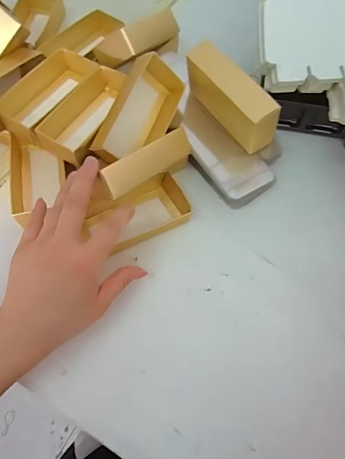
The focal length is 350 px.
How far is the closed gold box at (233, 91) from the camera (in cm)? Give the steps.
Endpoints: (190, 51), (272, 139)
Actual span: about 12.5 cm
Span in pixels = sqrt((272 - 190)^2 + (139 - 51)^2) = 120 px
Distance = focal length * actual span / span in pixels = 350 * 12.5 / 120 = 36.5 cm
